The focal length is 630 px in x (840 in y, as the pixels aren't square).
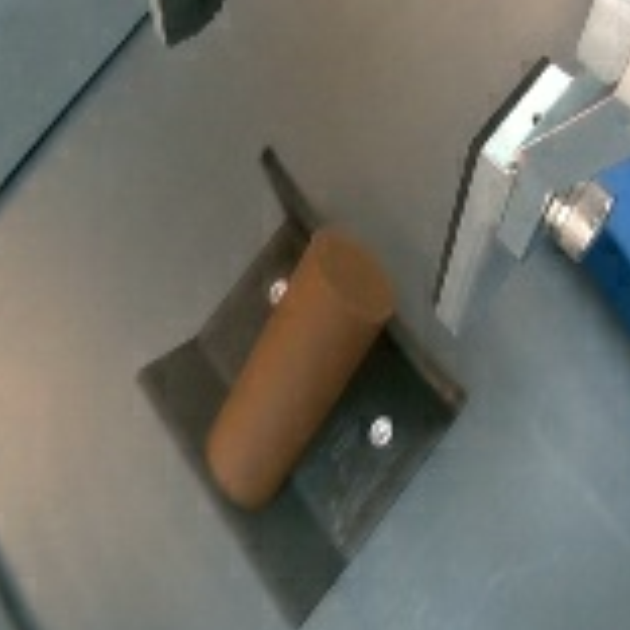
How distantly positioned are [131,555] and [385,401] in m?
0.149

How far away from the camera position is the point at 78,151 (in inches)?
14.98

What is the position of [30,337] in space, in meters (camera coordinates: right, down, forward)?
(-0.169, 0.010, 0.367)

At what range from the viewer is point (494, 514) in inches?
12.48

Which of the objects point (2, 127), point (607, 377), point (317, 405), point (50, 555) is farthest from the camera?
point (2, 127)

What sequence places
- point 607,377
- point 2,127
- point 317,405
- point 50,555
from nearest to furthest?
point 317,405, point 607,377, point 50,555, point 2,127

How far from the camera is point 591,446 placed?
315mm

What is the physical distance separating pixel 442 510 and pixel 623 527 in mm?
83

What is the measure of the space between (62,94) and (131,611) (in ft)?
0.761

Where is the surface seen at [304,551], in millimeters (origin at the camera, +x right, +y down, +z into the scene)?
(-5, 84, 308)

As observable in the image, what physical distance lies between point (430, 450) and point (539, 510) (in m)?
0.055

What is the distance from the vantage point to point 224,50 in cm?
37.6

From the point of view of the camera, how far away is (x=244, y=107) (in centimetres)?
36.9

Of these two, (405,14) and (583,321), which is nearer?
(583,321)

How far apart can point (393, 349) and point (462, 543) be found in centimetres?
7.9

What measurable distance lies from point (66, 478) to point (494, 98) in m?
0.286

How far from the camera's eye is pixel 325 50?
1.203 ft

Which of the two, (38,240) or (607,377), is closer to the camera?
(607,377)

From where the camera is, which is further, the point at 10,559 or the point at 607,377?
the point at 10,559

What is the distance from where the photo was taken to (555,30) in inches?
13.72

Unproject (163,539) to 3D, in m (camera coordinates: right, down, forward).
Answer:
(-0.081, 0.089, 0.339)

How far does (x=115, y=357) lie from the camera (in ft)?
1.173

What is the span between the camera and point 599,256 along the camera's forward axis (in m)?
0.301
